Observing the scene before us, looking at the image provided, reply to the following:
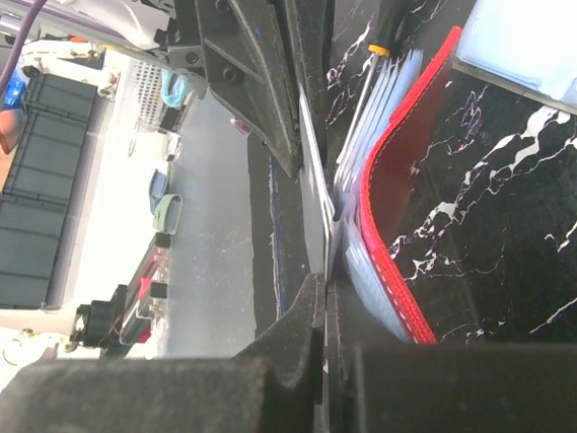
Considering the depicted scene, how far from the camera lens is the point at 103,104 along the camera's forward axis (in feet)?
9.395

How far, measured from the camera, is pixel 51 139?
8.535 feet

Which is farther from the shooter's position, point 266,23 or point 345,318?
point 266,23

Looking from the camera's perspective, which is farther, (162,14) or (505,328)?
(162,14)

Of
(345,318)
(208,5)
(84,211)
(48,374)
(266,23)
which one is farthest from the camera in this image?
(84,211)

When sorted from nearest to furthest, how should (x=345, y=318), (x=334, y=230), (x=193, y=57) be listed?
(x=345, y=318), (x=334, y=230), (x=193, y=57)

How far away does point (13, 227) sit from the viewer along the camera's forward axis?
2.272 meters

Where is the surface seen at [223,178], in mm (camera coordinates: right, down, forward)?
(-93, -55, 661)

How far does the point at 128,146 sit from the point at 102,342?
456 millimetres

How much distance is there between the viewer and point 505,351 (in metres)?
0.032

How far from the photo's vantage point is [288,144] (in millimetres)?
155

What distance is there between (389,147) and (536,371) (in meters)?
0.097

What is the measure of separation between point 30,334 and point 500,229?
3.371ft

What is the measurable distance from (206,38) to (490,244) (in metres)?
0.166

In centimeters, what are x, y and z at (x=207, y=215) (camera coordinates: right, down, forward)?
(-12.3, -0.1, 69.6)

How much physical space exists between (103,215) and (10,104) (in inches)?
33.18

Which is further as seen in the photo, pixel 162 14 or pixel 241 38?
pixel 162 14

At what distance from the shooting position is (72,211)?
2.435 m

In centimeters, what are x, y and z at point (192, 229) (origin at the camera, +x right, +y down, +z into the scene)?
(-16.0, 2.3, 76.4)

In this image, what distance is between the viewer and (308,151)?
149 mm

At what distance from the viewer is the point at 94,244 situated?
2.363 metres

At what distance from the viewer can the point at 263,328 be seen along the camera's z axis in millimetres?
429

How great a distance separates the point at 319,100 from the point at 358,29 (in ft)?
0.891
